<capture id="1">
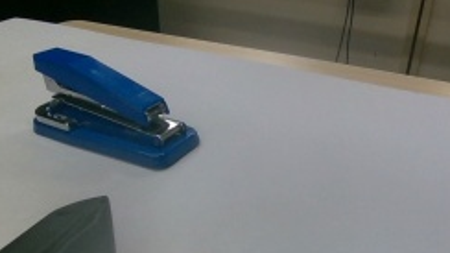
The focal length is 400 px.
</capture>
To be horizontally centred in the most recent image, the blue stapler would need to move right.
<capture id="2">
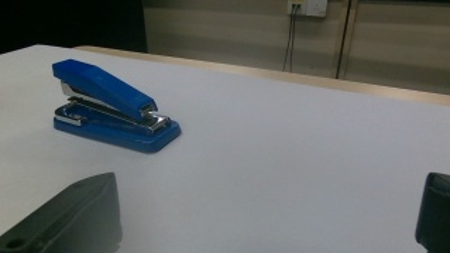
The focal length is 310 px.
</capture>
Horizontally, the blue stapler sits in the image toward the left.
